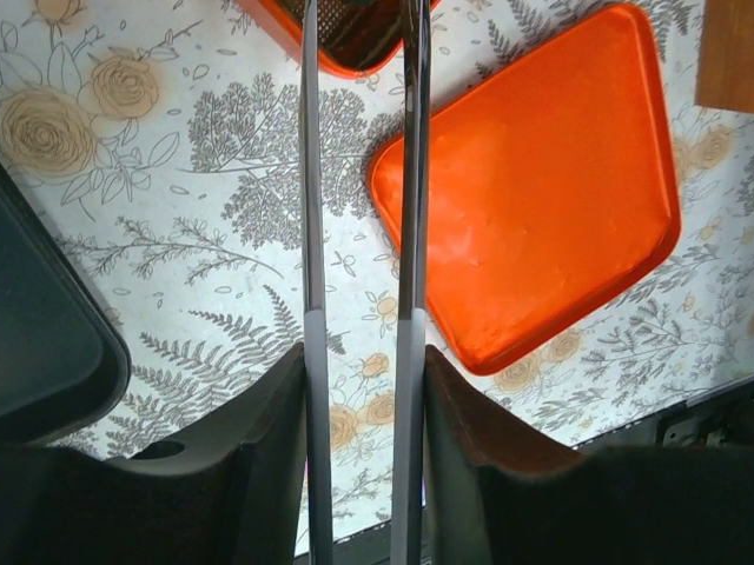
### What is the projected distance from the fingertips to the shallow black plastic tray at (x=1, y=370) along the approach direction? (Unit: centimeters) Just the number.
5.3

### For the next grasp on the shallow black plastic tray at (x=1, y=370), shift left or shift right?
left

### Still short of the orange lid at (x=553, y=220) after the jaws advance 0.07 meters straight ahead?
Yes.

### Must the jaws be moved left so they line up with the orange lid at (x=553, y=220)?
No.

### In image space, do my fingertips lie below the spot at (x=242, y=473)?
No.

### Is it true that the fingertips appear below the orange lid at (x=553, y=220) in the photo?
Yes.

